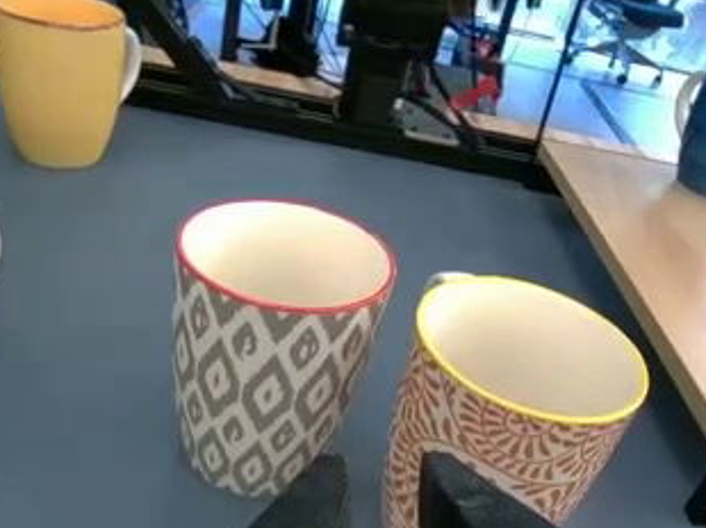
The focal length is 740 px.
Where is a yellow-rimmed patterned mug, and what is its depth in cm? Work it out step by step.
Position in the image: (513, 426)
Edges: (394, 410), (607, 460)
Size in pixels = sqrt((607 - 394)^2 + (460 - 410)^2) = 219 px
Physical size ≈ 7.4 cm
Depth = focal length * physical size / size in pixels = 740 * 7.4 / 219 = 25.0 cm
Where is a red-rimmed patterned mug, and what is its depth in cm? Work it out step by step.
Position in the image: (276, 337)
Edges: (175, 346), (368, 352)
Size in pixels = sqrt((368 - 175)^2 + (352 - 346)^2) = 193 px
Physical size ≈ 7.2 cm
Depth = focal length * physical size / size in pixels = 740 * 7.2 / 193 = 27.6 cm
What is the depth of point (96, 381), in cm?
35.4
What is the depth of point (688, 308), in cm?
45.4
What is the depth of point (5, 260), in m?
0.42
